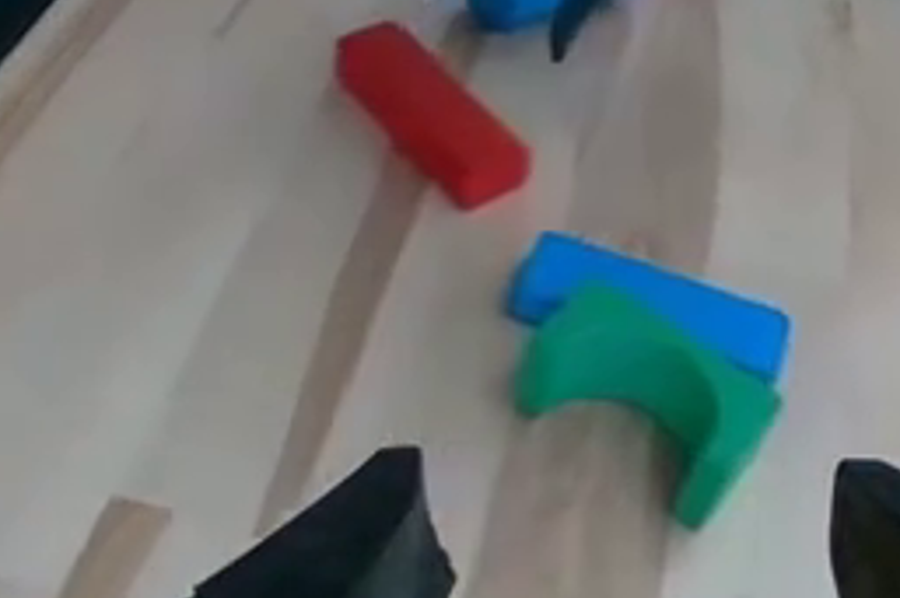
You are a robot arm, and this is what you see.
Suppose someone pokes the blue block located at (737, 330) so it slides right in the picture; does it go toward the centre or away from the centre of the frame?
away from the centre
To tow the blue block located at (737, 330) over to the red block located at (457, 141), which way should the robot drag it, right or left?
left
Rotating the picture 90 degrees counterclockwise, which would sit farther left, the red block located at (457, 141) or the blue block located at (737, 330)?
the red block
